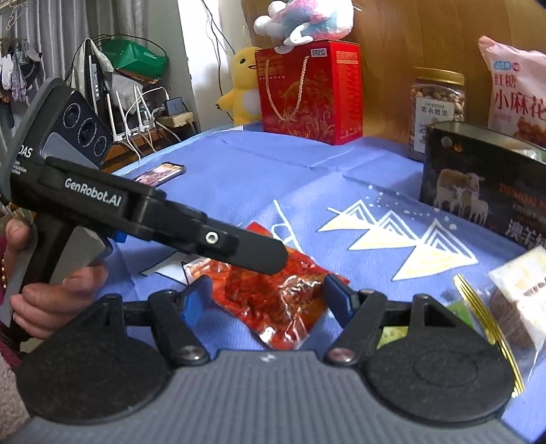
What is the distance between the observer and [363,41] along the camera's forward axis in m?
0.406

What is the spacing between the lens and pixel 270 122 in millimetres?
544

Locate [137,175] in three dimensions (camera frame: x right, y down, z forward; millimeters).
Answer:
(-242, -82, 431)

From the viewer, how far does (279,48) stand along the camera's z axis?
42.8cm

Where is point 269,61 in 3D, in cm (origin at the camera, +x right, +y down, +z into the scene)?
(0.6, -33.1, 46.4)

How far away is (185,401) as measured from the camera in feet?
0.131

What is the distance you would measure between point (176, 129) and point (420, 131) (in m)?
0.706

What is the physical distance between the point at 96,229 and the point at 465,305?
9.24 inches

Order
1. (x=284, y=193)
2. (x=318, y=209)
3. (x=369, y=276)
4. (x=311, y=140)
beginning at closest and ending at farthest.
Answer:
(x=369, y=276)
(x=318, y=209)
(x=284, y=193)
(x=311, y=140)

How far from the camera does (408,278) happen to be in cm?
15.8

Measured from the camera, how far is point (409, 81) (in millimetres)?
380

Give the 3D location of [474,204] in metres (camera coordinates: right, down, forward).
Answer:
(0.192, -0.013, 0.176)

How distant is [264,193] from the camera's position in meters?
0.298

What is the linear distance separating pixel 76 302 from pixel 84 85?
0.847 metres

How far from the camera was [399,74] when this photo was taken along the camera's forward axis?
389 millimetres

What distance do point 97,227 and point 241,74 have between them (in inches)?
21.55

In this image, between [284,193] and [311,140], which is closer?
[284,193]

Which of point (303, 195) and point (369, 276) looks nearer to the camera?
point (369, 276)

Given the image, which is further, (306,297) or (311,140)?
(311,140)

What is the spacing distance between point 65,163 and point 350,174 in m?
0.299

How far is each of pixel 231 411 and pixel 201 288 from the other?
0.247ft

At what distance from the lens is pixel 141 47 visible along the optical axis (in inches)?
25.63

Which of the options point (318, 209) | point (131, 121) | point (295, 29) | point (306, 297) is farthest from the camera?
point (131, 121)
